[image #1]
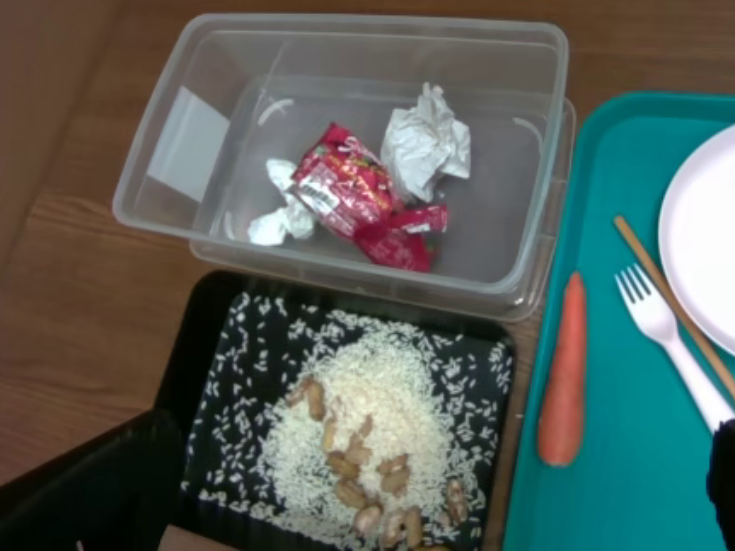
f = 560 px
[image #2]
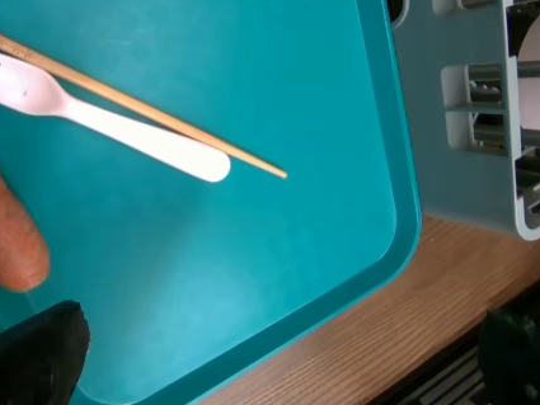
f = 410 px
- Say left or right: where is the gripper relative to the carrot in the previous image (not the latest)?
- Left.
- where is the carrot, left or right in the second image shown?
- Left.
